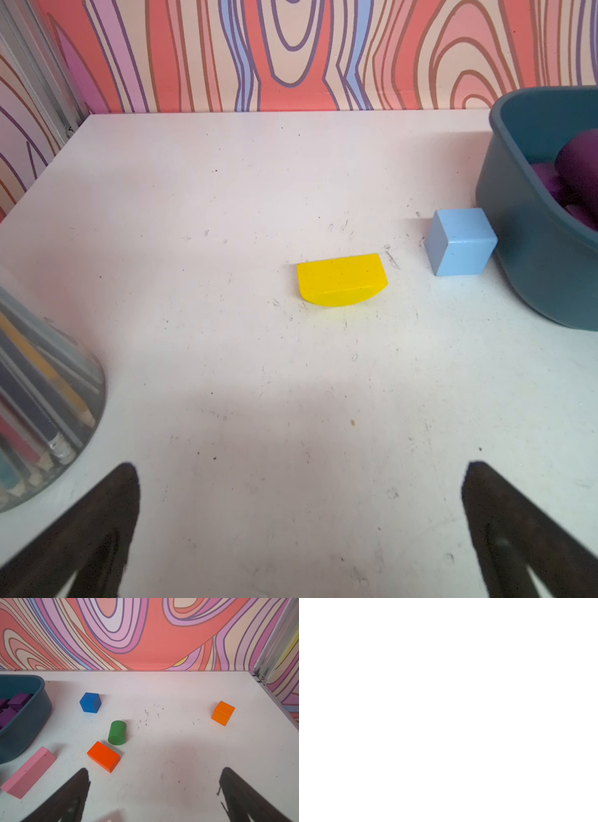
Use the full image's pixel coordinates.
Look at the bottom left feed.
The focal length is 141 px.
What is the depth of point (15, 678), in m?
0.299
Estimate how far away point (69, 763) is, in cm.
23.6
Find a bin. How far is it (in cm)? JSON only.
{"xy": [20, 731], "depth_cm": 23.4}
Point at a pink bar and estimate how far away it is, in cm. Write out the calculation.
Position in the image: (28, 772)
Opposite edges: (22, 766), (36, 781)
Apparent size = sqrt((36 - 22)^2 + (781 - 766)^2) = 21 px
True size: about 3.1 cm
Depth = focal length * true size / apparent size = 141 * 3.1 / 21 = 20.8 cm
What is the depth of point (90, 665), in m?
0.463
